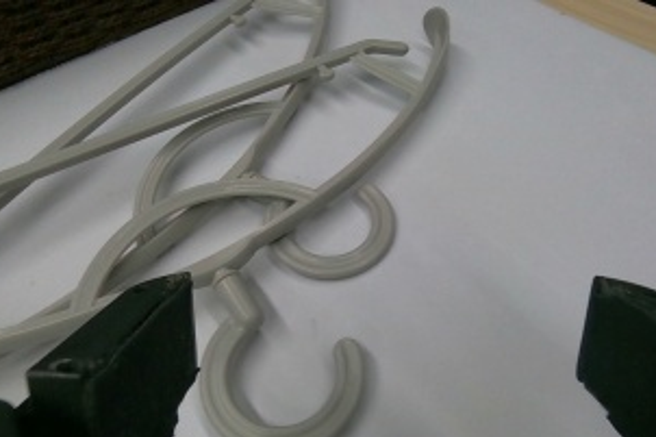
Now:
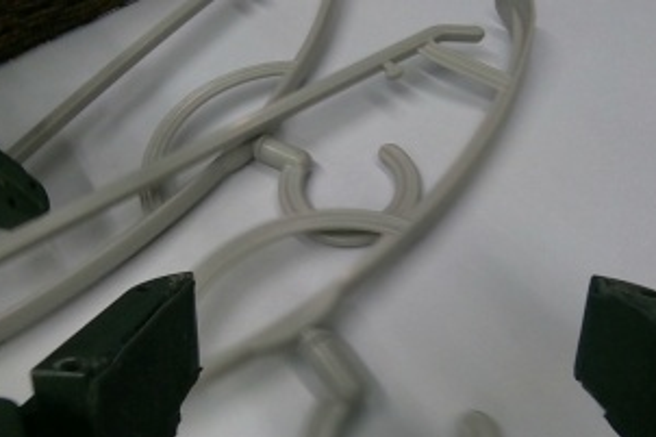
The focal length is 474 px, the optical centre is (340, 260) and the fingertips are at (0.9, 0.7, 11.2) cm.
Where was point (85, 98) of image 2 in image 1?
[86, 129]
